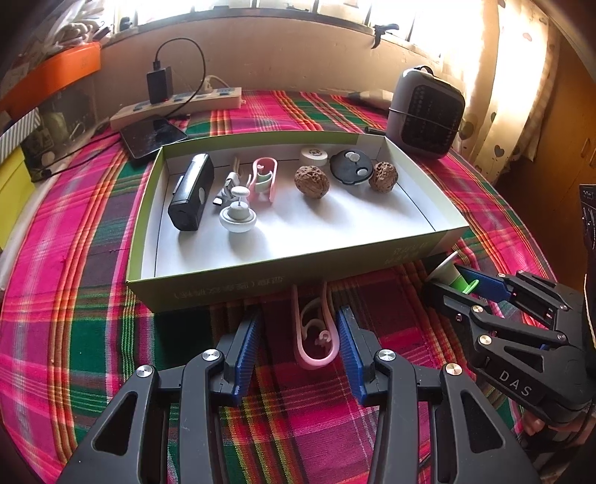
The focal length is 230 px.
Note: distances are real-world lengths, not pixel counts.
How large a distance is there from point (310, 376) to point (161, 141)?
29.1 centimetres

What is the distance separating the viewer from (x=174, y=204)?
13.5 cm

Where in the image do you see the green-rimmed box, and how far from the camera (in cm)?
(238, 287), 11.6 cm

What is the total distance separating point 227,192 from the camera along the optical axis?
0.163 meters

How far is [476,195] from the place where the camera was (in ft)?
0.880

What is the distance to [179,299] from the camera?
0.359 ft

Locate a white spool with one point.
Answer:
(238, 216)

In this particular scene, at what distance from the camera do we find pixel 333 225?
0.582ft

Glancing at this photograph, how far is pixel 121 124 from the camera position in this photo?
0.271 m

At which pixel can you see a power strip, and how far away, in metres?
(215,101), 0.306 metres

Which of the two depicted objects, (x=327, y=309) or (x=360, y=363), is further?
(x=327, y=309)

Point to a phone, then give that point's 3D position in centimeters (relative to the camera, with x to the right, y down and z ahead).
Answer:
[153,136], at (-19.2, -15.5, 23.1)

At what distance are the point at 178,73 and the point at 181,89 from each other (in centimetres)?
4.4

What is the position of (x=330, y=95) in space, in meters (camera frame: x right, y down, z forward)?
(0.080, -0.379, 0.453)

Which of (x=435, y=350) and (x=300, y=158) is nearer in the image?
(x=435, y=350)

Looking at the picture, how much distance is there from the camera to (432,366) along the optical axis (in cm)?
11.7

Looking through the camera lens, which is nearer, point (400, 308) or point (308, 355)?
point (308, 355)

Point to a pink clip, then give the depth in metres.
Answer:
[315, 335], 0.125 metres

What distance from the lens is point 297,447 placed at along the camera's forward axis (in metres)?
0.085

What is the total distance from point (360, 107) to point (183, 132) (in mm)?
387

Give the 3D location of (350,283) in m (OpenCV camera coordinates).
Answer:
(0.035, 0.020, 0.148)

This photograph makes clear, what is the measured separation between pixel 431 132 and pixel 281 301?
31.5 centimetres
